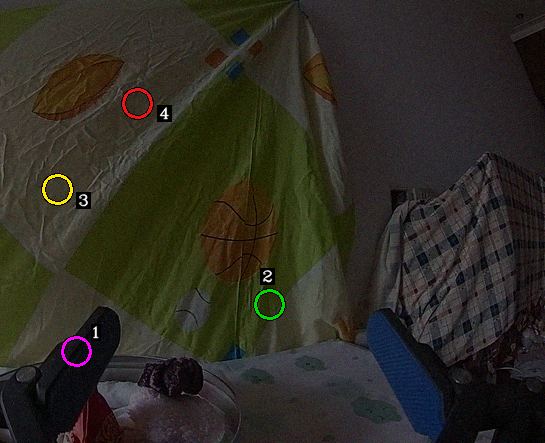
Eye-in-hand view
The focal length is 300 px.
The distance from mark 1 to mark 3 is 39 cm.
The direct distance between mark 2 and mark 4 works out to 40 cm.
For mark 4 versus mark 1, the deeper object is mark 4.
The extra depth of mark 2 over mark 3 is 15 cm.
